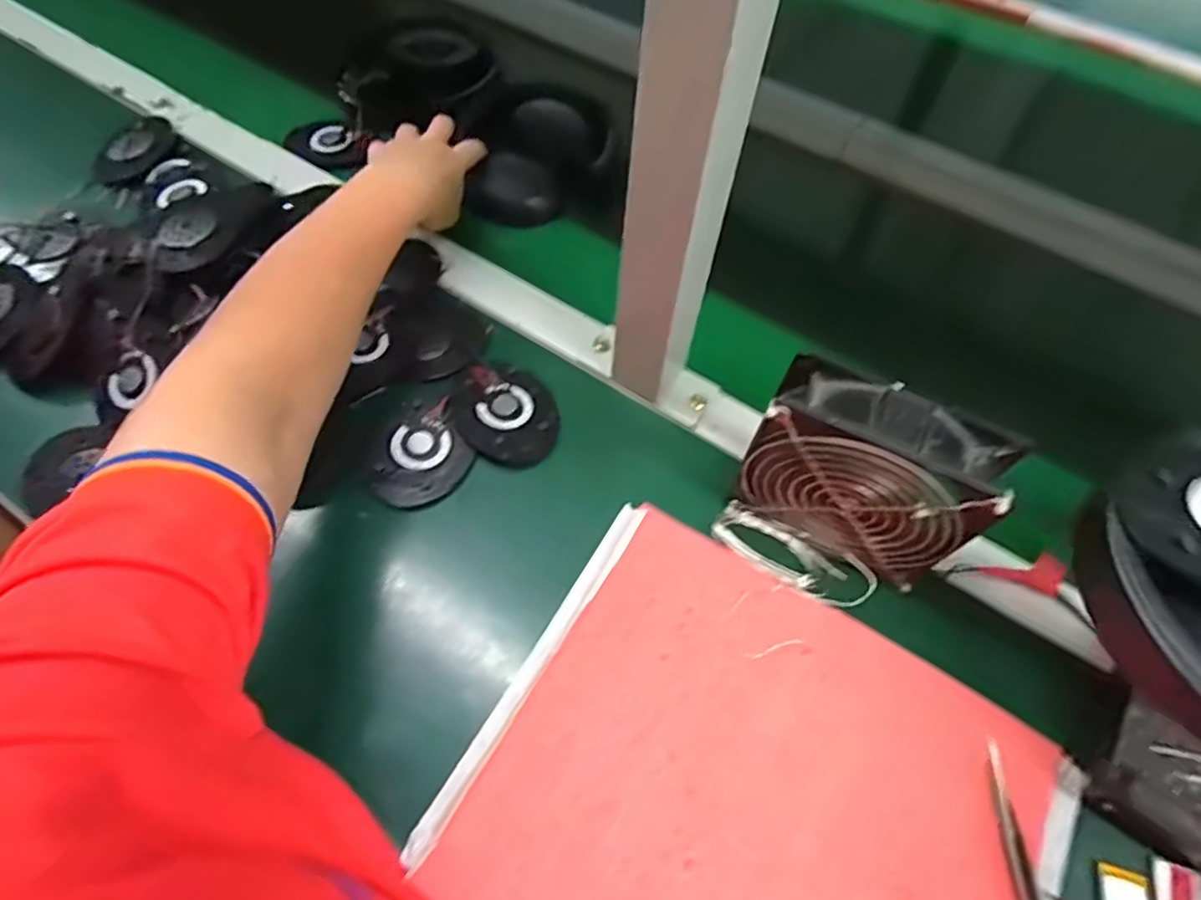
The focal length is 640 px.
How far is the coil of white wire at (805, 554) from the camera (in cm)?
39.1
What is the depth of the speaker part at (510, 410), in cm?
43.6
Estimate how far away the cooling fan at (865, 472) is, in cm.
35.9
